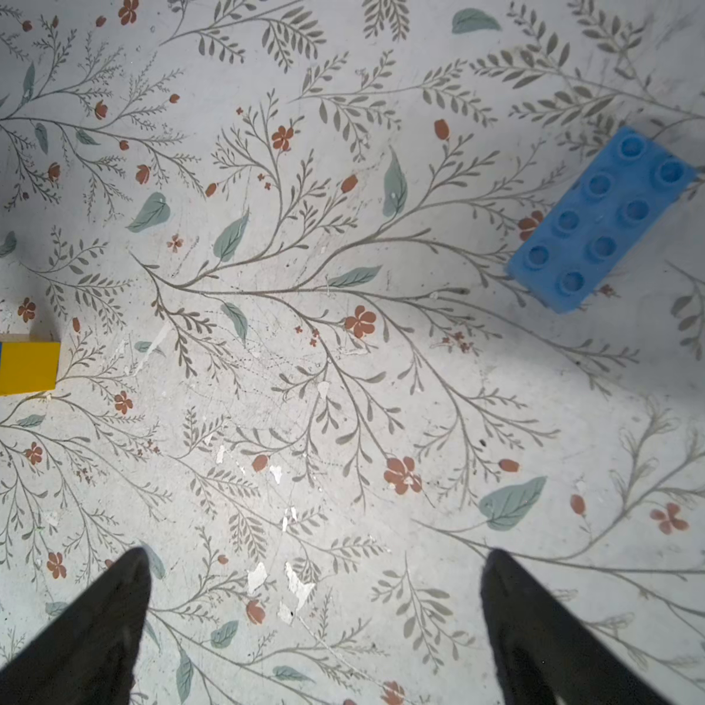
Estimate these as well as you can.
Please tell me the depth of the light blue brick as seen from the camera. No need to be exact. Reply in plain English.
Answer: The distance between the lens and the light blue brick is 16 cm.
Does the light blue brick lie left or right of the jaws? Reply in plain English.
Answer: To center on the light blue brick, the arm must translate right.
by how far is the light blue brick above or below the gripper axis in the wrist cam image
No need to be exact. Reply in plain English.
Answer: Measured in the wrist cam image, the light blue brick's vertical distance from the end effector's aim line is 6 cm up.
